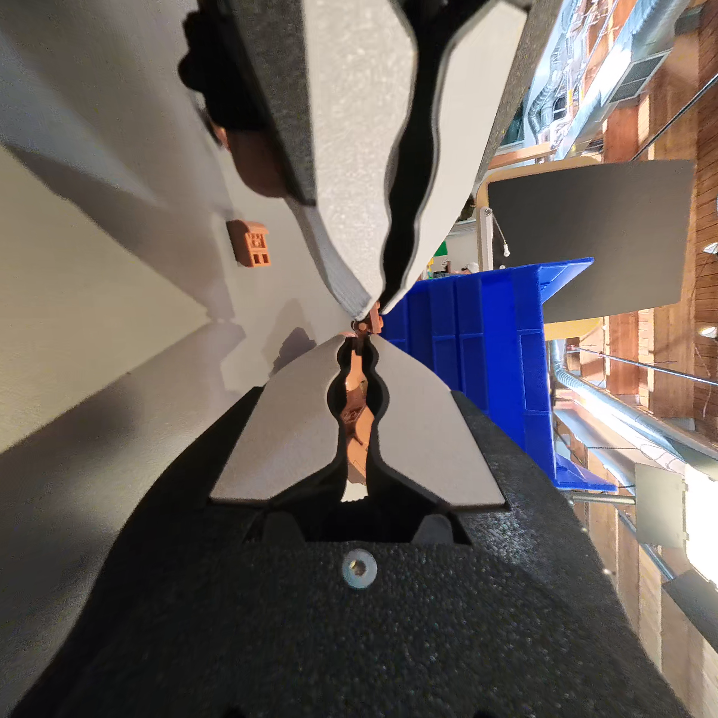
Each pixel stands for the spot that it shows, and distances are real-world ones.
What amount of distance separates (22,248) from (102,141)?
0.157 ft

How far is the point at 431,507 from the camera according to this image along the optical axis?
2.54 inches

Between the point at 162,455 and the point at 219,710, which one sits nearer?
the point at 219,710

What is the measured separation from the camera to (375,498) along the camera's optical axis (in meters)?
0.077

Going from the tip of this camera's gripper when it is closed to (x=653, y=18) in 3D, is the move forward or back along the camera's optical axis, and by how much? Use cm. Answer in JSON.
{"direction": "forward", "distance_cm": 252.9}

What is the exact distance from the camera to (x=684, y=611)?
55.7 cm

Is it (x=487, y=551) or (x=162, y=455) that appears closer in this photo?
(x=487, y=551)

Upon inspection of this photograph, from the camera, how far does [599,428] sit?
481.0cm

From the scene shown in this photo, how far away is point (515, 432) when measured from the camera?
0.920ft

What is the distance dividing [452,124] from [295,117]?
1.84 inches

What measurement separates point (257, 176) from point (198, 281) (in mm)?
67

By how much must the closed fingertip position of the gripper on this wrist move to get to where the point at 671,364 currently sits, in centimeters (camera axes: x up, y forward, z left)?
(-7.4, 349.1, -376.6)

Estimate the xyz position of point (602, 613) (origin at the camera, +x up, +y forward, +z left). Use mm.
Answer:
(-41, 49, -40)

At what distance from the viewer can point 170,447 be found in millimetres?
119

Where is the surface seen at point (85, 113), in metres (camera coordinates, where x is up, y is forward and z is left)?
(0.079, 0.097, 0.088)

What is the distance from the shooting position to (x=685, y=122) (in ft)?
11.004

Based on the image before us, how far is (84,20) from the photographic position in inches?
3.88

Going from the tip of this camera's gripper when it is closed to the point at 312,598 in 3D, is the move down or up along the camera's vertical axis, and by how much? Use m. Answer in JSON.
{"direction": "down", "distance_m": 0.045}

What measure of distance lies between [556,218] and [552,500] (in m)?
0.689

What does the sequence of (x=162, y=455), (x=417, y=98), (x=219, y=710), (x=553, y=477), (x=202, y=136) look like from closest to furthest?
(x=219, y=710) → (x=417, y=98) → (x=162, y=455) → (x=202, y=136) → (x=553, y=477)

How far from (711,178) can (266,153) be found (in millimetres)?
5229

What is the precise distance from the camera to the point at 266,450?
0.243 ft

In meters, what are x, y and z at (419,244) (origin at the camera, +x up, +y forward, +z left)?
(0.040, 0.105, -0.021)

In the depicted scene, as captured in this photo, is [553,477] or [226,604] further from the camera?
[553,477]

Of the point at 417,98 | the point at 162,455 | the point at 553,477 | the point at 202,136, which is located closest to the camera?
the point at 417,98

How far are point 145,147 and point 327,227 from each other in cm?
9.2

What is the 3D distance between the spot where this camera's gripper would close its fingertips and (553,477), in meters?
0.240
